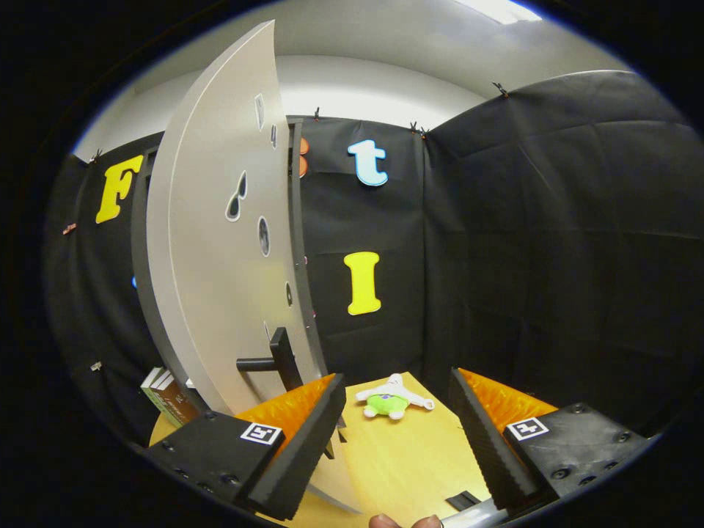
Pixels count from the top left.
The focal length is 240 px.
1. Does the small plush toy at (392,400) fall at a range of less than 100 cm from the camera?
yes
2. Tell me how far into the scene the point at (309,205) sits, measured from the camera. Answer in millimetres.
937 mm
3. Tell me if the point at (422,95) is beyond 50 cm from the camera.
yes
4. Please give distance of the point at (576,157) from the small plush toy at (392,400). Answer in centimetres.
101.6 cm
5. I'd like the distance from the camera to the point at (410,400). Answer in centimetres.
60.8 cm
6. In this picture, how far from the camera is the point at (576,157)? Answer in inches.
15.6 in
